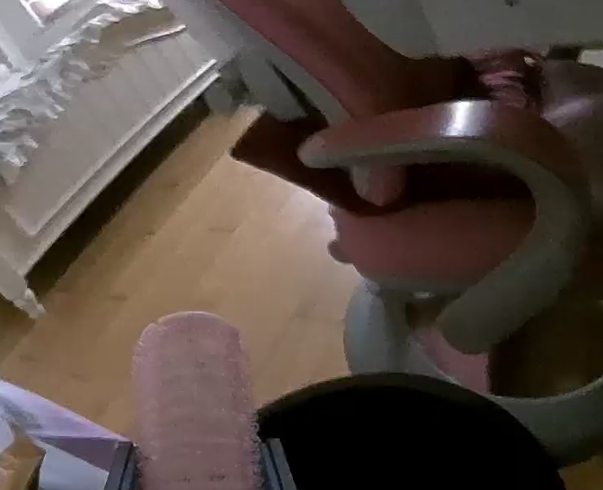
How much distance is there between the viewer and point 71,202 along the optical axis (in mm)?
1909

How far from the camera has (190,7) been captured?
0.673 meters

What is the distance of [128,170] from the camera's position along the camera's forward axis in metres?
2.494

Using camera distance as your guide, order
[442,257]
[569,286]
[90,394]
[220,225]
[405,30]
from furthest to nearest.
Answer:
[220,225] > [90,394] > [442,257] > [569,286] > [405,30]

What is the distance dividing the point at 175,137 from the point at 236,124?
1.404 ft

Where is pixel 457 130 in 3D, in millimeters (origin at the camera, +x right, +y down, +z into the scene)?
(112, -83, 343)

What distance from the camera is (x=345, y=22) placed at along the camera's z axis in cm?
47.1

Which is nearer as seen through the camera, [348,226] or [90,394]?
[348,226]

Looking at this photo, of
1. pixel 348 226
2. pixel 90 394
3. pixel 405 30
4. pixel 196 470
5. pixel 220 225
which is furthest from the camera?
pixel 220 225

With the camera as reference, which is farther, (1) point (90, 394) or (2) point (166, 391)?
(1) point (90, 394)

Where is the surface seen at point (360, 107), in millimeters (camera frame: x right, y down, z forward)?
(58, -129, 465)

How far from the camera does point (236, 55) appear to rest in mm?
697

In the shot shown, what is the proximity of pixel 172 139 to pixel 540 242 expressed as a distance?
2.438m

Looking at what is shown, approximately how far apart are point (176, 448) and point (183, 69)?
103.66 inches

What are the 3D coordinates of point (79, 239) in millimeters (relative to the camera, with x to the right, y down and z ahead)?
(-980, -45, 2113)

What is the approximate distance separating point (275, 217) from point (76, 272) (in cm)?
88.1

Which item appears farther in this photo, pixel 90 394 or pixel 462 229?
pixel 90 394

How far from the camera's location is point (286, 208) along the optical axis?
5.230ft

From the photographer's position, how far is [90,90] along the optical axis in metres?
1.982

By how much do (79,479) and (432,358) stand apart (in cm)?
59.8

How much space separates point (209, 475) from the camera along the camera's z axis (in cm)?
10.5

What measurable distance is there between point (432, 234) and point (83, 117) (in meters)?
1.845

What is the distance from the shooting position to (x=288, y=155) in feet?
2.050
